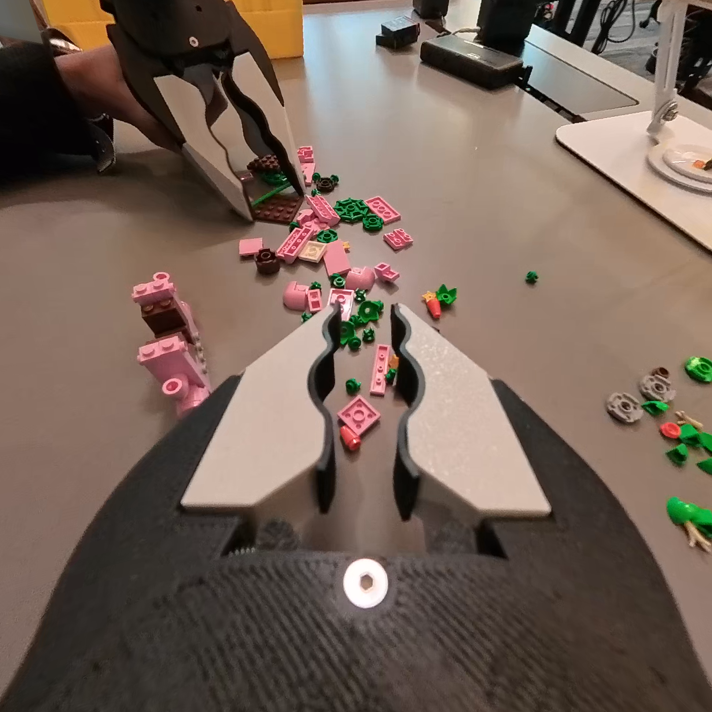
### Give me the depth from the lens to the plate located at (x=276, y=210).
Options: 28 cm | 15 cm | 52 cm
28 cm

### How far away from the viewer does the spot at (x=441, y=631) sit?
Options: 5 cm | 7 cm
5 cm

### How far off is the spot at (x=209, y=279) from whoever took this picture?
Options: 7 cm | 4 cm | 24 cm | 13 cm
24 cm

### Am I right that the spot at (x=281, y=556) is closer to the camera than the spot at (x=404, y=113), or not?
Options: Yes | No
Yes

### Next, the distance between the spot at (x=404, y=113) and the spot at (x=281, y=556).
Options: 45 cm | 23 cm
45 cm

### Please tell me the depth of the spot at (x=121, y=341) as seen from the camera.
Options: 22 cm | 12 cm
22 cm

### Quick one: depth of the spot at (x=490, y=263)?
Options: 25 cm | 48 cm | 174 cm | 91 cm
25 cm

